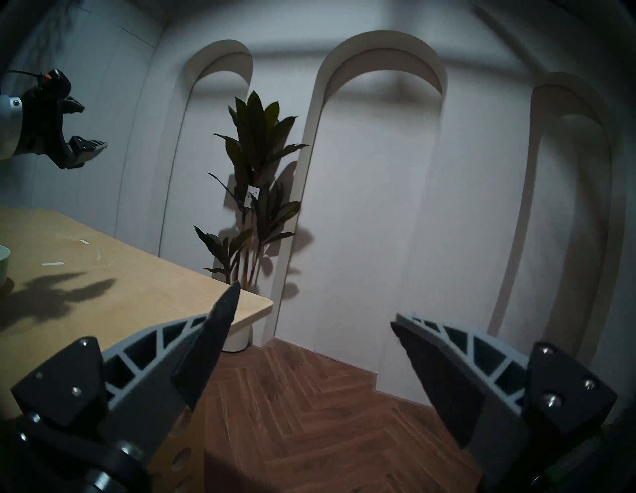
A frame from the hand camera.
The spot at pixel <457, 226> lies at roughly 1.2 meters from the camera.
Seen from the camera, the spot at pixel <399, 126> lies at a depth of 1.5 meters.
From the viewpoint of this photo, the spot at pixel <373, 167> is 1.6 meters away.
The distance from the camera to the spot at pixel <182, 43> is 1.8 meters.
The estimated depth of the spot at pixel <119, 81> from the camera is 1.7 meters.
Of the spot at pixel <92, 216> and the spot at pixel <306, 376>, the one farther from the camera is the spot at pixel <92, 216>.
